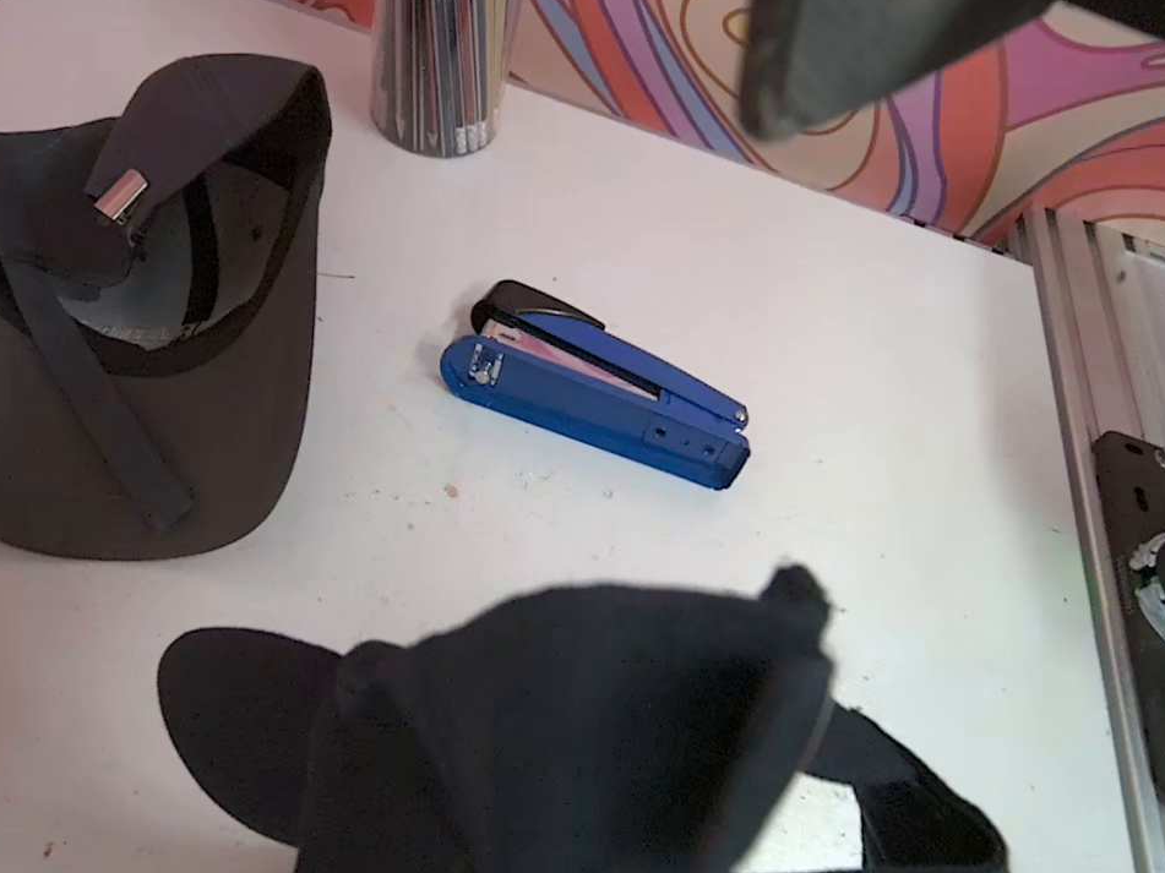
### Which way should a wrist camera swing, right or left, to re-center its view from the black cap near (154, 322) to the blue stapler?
right

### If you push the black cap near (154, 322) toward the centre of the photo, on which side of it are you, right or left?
left

